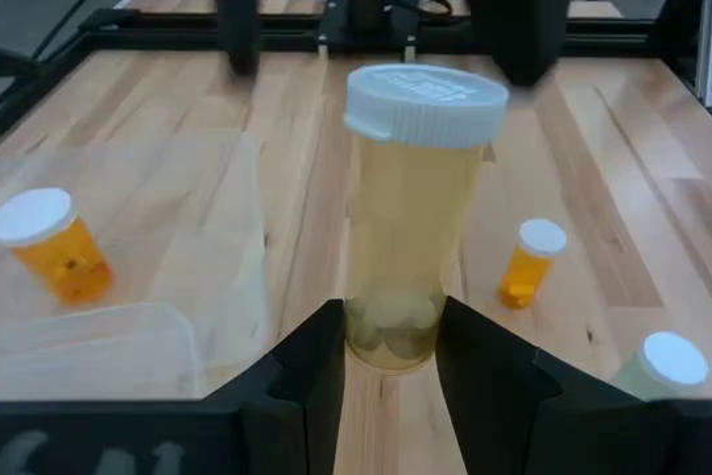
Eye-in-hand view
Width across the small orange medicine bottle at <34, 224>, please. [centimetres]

~4.3 centimetres

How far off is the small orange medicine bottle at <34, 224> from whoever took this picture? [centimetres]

~24.4 centimetres

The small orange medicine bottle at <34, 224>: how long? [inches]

~3.2 inches

